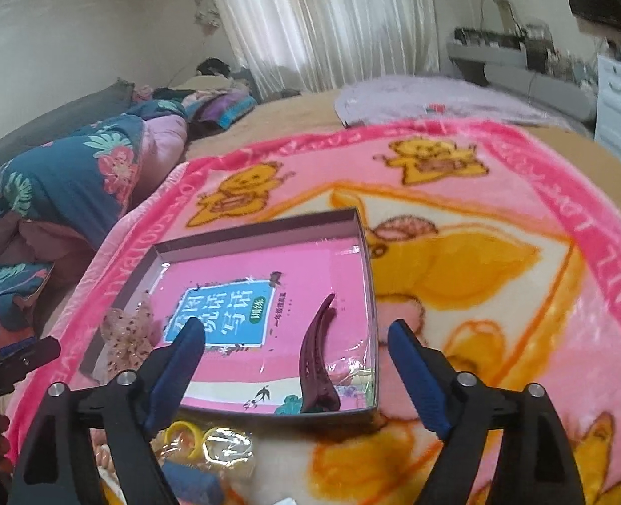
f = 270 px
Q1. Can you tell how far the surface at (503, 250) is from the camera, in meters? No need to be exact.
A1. 0.25 m

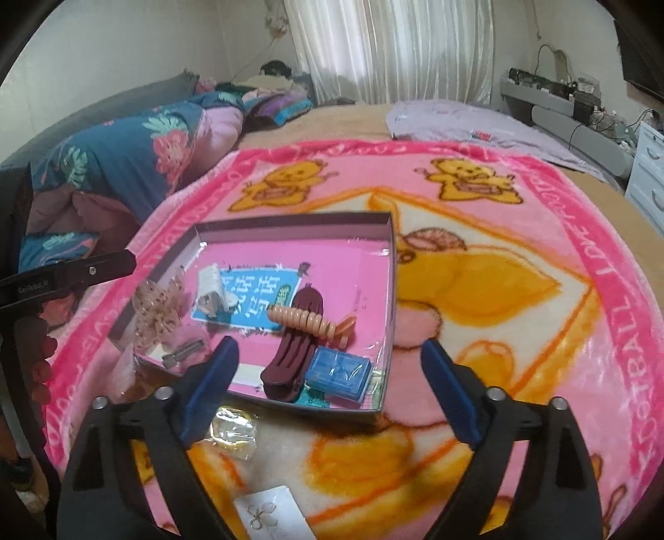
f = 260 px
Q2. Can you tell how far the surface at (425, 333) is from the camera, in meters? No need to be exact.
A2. 0.21 m

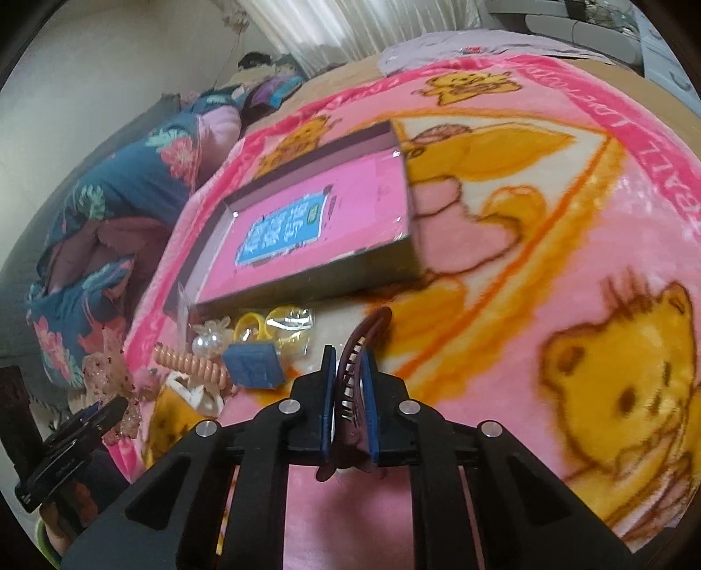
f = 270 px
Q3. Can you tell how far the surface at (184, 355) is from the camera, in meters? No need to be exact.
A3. 0.18 m

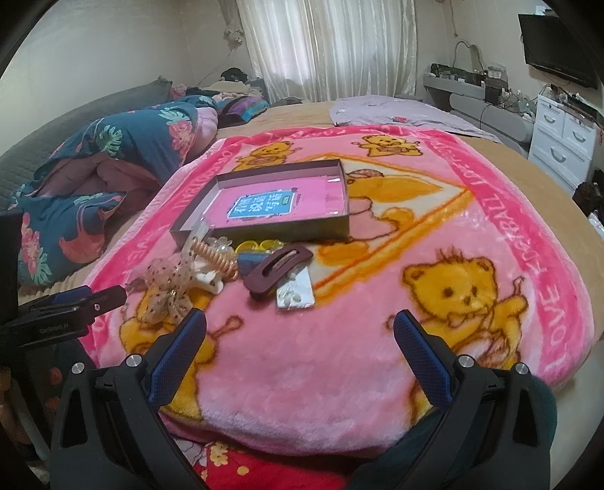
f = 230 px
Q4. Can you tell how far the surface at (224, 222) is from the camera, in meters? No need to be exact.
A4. 0.42 m

